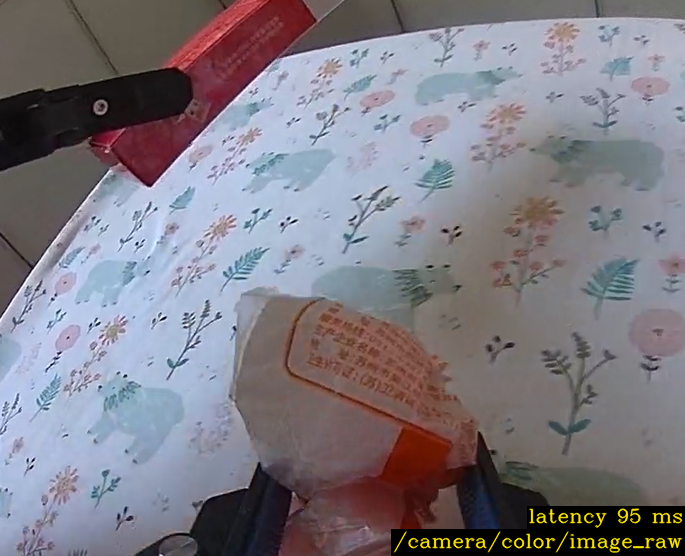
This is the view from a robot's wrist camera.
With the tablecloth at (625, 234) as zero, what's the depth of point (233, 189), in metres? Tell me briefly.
It's 0.131 m deeper.

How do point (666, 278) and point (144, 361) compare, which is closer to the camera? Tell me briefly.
Point (666, 278) is nearer.

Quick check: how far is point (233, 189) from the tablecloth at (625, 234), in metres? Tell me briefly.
Straight line: 0.229 m.

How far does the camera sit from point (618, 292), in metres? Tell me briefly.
About 0.173 m.

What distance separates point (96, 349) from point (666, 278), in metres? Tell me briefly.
Best guess: 0.283 m.

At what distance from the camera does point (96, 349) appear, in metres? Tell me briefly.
I'd say 0.268 m.

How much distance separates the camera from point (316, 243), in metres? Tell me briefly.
That's 0.255 m.

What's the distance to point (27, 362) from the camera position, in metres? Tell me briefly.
Approximately 0.289 m.

